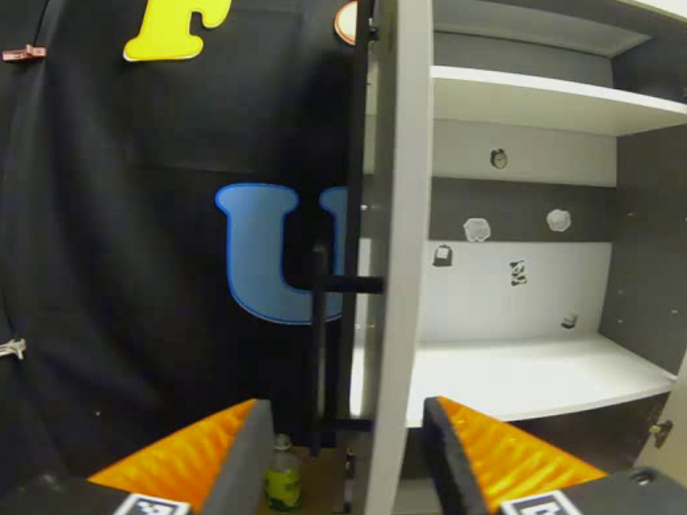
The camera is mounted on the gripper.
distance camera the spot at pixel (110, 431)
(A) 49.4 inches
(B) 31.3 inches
B
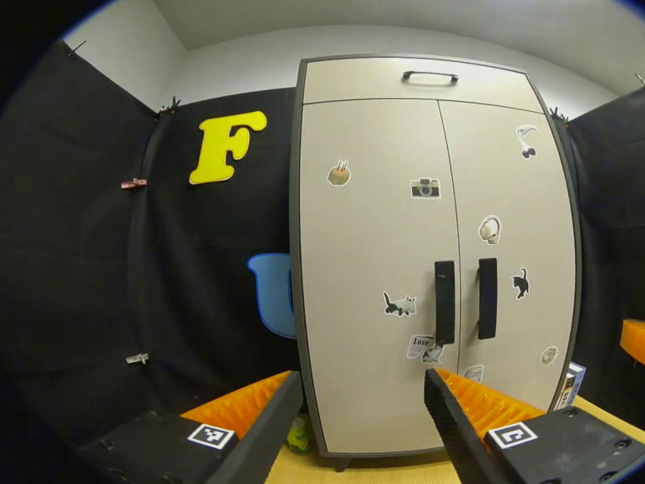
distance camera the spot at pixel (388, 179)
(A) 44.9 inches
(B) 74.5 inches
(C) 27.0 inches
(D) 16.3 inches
D
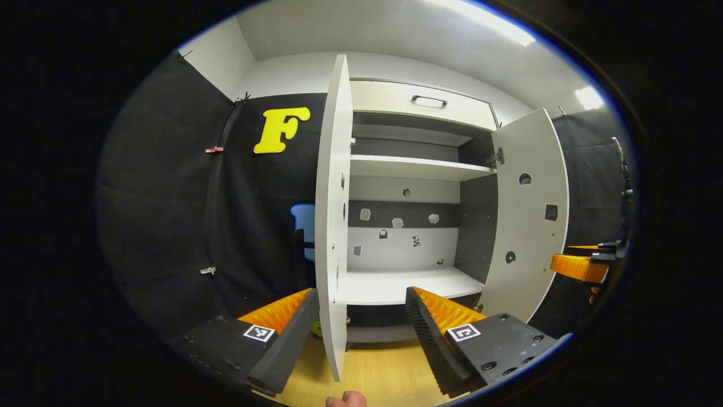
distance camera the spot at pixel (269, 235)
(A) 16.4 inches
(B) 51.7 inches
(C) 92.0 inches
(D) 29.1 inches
D
